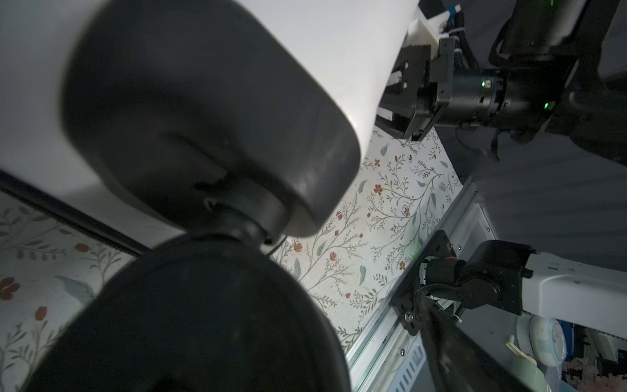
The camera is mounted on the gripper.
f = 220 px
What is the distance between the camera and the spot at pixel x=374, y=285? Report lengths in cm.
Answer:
around 34.4 cm
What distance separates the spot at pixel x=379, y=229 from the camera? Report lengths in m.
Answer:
around 0.371 m
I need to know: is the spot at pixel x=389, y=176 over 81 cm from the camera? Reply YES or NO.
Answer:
NO
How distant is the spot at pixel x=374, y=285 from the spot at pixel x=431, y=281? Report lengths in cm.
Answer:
around 10.8 cm
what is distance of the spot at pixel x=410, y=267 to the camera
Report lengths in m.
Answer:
around 0.393 m
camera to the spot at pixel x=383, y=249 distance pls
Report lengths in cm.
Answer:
around 36.7 cm
